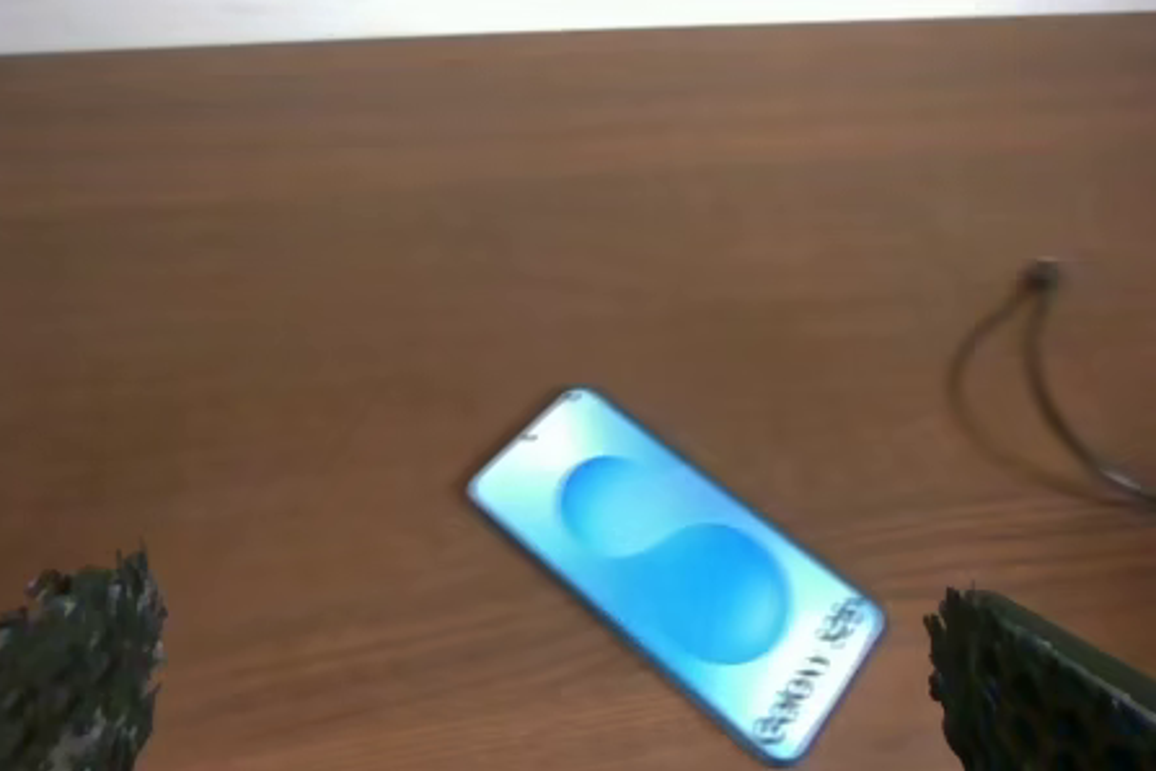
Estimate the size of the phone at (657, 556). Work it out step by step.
Physical size ≈ 15.8 cm
Opposite edges: (511, 442), (840, 698)
Size in the image = √((840 - 511)² + (698 - 442)²) = 417 px
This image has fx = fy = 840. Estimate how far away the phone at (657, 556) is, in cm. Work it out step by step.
Depth = focal length · physical size / size in the image = 840 · 15.8 / 417 = 31.8 cm
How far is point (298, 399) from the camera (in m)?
0.369
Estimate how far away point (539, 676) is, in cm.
30.3
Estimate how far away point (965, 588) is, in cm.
33.7
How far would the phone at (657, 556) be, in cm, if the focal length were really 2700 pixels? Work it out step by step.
Depth = focal length · physical size / size in the image = 2700 · 15.8 / 417 = 102.3 cm
